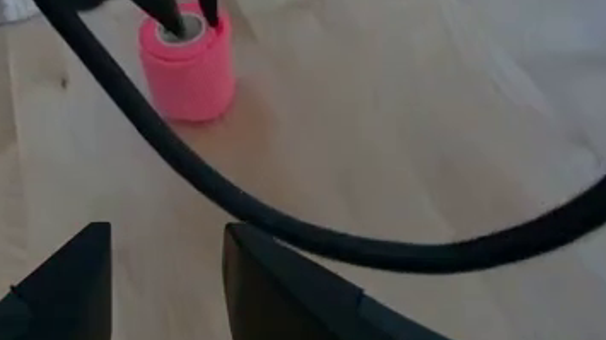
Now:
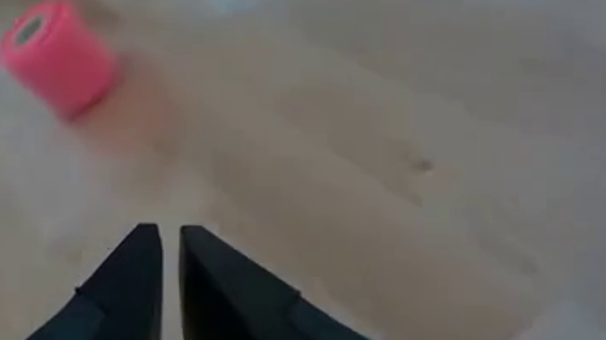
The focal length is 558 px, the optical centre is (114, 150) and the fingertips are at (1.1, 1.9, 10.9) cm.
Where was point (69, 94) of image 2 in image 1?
[181, 110]
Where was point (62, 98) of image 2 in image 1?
[173, 110]
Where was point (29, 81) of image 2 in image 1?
[152, 78]
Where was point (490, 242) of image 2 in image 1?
out of view
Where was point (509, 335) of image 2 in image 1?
out of view
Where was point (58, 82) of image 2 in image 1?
[177, 96]
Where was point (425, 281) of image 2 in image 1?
out of view
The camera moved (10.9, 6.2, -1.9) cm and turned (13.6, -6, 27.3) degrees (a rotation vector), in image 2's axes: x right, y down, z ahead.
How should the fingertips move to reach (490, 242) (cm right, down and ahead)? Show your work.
In image 1: out of view, so can't triangulate
Depth by eye ≈ 18.6 cm
Right of the camera ≈ 12.7 cm
Down from the camera ≈ 3.1 cm
From the fingertips = (right, down, depth) - fingertips = (12.7, 3.1, 18.6) - (1.1, 1.9, 10.9) = (11.6, 1.2, 7.7) cm
Would closing now pinch that exact spot? no
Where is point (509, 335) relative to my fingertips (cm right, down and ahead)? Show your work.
In image 1: out of view, so can't triangulate
Depth by eye ≈ 16.9 cm
Right of the camera ≈ 12.1 cm
Down from the camera ≈ 5.7 cm
From the fingertips = (right, down, depth) - fingertips = (12.1, 5.7, 16.9) - (1.1, 1.9, 10.9) = (11.0, 3.8, 6.0) cm
Would closing now pinch that exact spot? no
